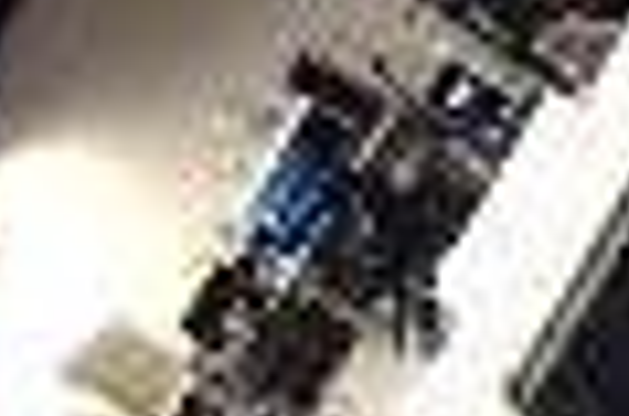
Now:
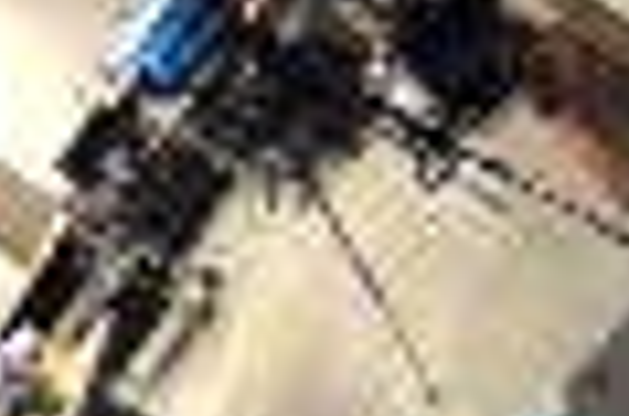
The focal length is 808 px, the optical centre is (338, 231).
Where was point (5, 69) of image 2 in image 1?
[124, 236]
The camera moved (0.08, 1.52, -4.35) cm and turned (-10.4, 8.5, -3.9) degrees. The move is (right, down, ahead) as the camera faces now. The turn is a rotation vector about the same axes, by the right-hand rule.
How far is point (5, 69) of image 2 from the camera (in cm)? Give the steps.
In image 1: (124, 236)
Lens distortion: too large to triangulate
Estimated depth ≈ 615.0 cm
